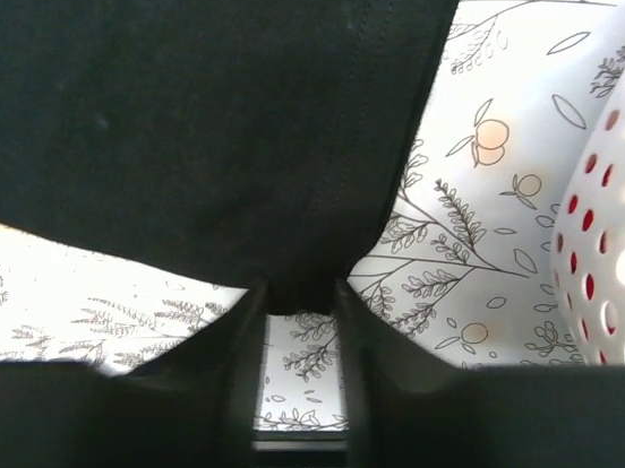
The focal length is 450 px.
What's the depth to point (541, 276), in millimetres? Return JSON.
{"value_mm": 146}
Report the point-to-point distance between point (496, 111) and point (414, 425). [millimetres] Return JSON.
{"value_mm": 105}
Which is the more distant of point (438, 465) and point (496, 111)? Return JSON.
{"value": "point (496, 111)"}
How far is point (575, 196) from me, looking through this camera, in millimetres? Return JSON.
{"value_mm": 112}
